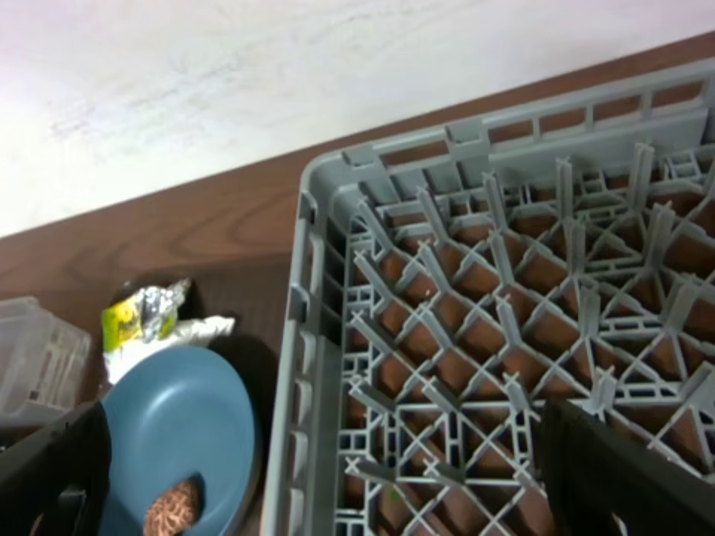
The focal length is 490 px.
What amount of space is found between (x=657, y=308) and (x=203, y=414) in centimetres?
40.9

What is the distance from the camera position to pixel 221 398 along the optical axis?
471 millimetres

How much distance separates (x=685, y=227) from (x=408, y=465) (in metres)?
0.280

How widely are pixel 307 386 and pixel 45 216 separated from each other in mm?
618

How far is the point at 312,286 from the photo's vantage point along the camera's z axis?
42.4 centimetres

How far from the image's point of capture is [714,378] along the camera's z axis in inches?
11.27

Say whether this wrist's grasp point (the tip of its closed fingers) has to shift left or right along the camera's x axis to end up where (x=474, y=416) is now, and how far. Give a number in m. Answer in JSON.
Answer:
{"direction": "right", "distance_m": 0.096}

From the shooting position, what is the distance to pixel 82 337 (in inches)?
22.69

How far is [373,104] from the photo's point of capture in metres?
0.551

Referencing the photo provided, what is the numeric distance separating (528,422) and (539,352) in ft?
0.187

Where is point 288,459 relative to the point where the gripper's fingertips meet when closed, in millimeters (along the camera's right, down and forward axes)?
(-44, 103, 249)

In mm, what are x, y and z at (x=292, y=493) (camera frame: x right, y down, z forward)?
(-46, 160, 341)

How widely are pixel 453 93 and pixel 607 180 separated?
19.3 centimetres

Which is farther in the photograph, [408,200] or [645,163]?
[408,200]

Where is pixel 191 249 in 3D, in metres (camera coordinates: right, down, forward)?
(-0.213, -0.024, 0.607)

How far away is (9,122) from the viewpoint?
22.59 inches

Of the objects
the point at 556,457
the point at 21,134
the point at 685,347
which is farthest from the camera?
the point at 21,134

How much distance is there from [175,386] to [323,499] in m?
0.211

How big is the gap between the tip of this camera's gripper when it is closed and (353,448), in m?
0.326

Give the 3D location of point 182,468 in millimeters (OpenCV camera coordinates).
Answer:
(-172, 196, 463)

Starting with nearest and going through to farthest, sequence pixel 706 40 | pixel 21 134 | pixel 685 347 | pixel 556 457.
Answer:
pixel 556 457
pixel 685 347
pixel 706 40
pixel 21 134

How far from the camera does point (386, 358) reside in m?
0.431

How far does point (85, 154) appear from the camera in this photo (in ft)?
2.045

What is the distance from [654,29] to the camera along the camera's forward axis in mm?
468

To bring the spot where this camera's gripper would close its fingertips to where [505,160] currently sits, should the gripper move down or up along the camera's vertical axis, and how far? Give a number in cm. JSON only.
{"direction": "up", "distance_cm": 12.9}

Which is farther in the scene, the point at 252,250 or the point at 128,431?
the point at 252,250

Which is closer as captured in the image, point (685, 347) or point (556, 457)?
point (556, 457)
